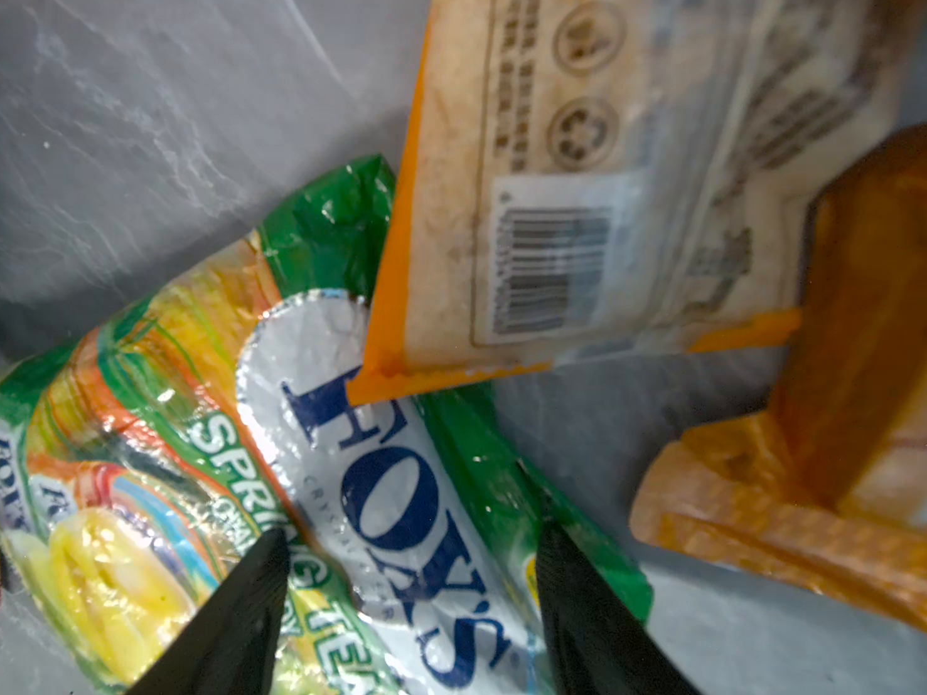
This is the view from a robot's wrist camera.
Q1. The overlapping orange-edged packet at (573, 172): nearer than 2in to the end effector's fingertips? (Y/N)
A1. N

